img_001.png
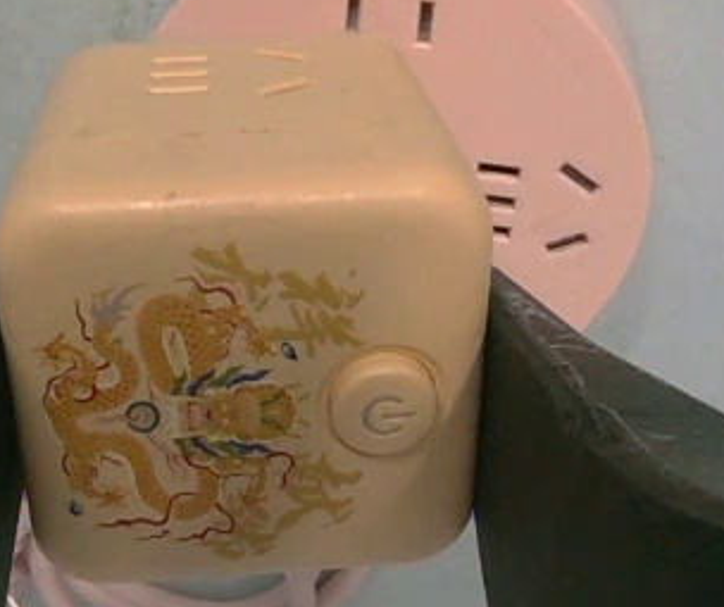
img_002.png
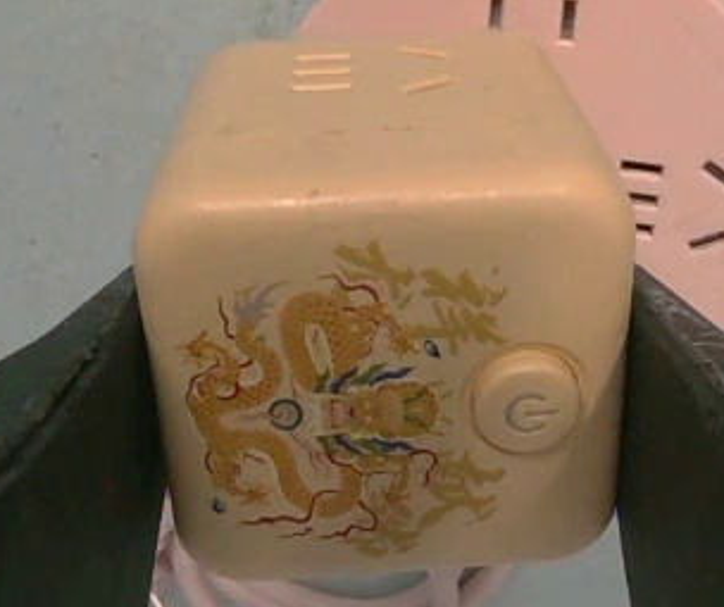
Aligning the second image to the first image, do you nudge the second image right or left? Left
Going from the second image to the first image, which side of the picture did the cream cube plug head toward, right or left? Left
